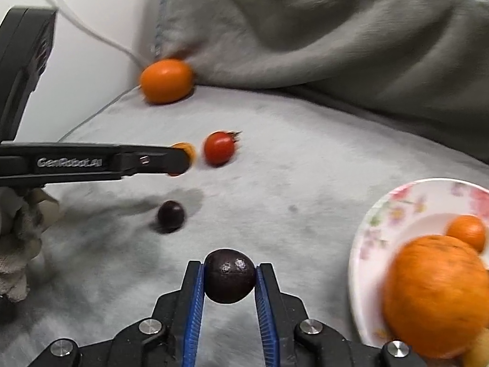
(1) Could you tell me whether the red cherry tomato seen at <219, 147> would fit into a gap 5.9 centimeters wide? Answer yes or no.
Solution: Yes.
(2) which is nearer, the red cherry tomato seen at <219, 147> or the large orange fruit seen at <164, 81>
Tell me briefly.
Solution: The red cherry tomato.
